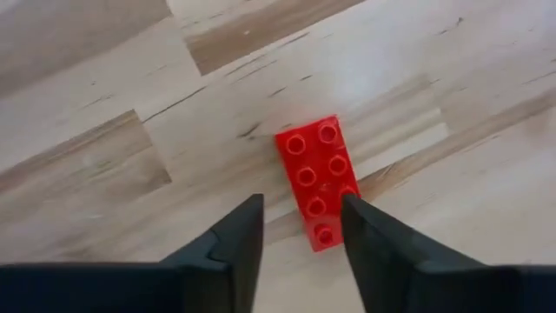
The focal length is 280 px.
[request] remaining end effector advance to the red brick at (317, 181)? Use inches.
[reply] 1.5 inches
